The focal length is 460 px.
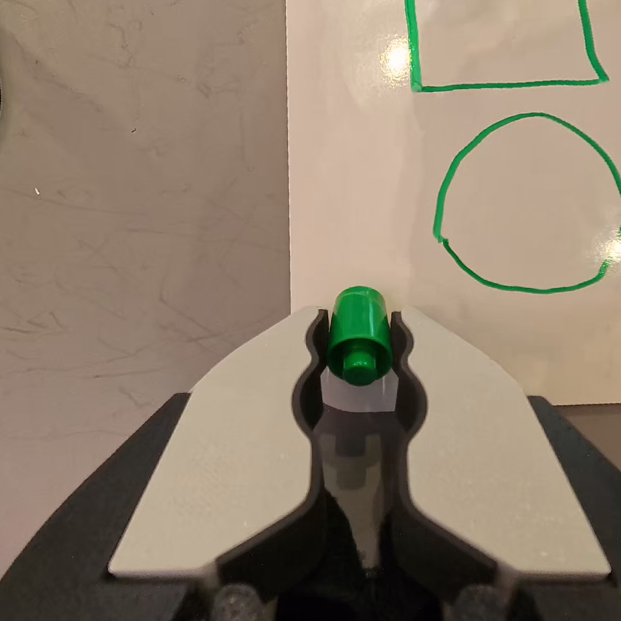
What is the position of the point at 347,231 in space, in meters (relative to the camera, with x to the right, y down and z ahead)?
(0.014, -0.025, 0.155)

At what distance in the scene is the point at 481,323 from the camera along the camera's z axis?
0.14m

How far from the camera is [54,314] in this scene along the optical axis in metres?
0.16

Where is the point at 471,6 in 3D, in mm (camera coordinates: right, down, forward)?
(58, -106, 168)

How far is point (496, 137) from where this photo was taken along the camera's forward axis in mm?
156

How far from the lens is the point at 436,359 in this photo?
0.10m

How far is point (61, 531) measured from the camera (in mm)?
69

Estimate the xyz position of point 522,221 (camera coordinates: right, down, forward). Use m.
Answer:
(0.071, -0.029, 0.149)

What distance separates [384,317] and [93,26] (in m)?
0.15

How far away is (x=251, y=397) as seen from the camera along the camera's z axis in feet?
0.30

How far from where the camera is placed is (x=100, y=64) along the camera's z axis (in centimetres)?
17.7

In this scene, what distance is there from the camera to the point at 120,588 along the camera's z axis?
0.06 metres

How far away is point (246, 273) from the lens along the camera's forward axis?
15.5 cm

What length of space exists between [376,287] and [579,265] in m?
0.07
